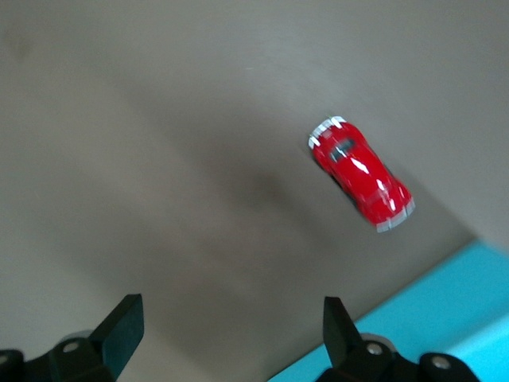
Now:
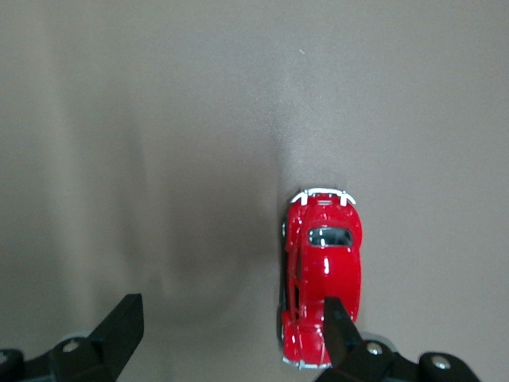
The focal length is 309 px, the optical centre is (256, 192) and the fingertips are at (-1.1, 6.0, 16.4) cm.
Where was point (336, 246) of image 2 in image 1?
[351, 151]
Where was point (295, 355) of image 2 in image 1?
[381, 219]
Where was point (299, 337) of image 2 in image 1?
[374, 210]
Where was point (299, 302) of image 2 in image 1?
[356, 195]
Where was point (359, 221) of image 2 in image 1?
[355, 128]
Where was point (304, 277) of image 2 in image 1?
[347, 180]
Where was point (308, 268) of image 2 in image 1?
[347, 174]
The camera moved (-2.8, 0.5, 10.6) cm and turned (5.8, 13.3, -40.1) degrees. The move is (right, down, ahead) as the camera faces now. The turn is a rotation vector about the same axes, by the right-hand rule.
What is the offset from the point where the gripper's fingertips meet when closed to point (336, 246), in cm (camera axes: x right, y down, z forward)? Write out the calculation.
Same point in image 1: (351, 151)
Lens distortion: small
Corrected for the turn = (351, 151) rotated by (-5.8, -13.3, 40.1) degrees = (275, 225)
Shift in x = 275 - 336 = -61 px
Pixels from centre = 275 - 256 = 19 px
Depth = (focal length * move right - pixels from centre * move ahead) / shift = (309 * (-2.8) - 19 * 10.6) / (-61) = (-865.2 - 201.4) / (-61) = -1066.6 / (-61) = 17.5 cm
Right of the camera = (x - centre x) * depth / focal length = (336 - 256) * 17.5 / 309 = 4.5 cm
Down from the camera = (y - centre y) * depth / focal length = (246 - 192) * 17.5 / 309 = 3.1 cm
Offset = (right, down, depth) - fingertips = (4.5, 3.1, 17.5) - (-1.1, 6.0, 16.4) = (5.6, -2.9, 1.1) cm
Between the fingers? no
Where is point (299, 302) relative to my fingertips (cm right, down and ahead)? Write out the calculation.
Same point in image 1: (356, 195)
Lens distortion: small
Corrected for the turn = (356, 195) rotated by (-5.8, -13.3, 40.1) degrees = (253, 262)
Shift in x = 253 - 299 = -46 px
Pixels from centre = 253 - 256 = -3 px
Depth = (focal length * move right - pixels from centre * move ahead) / shift = (309 * (-2.8) - (-3) * 10.6) / (-46) = (-865.2 - (-31.8)) / (-46) = -833.4 / (-46) = 18.1 cm
Right of the camera = (x - centre x) * depth / focal length = (299 - 256) * 18.1 / 309 = 2.5 cm
Down from the camera = (y - centre y) * depth / focal length = (302 - 192) * 18.1 / 309 = 6.4 cm
Offset = (right, down, depth) - fingertips = (2.5, 6.4, 18.1) - (-1.1, 6.0, 16.4) = (3.6, 0.4, 1.7) cm
Between the fingers? no
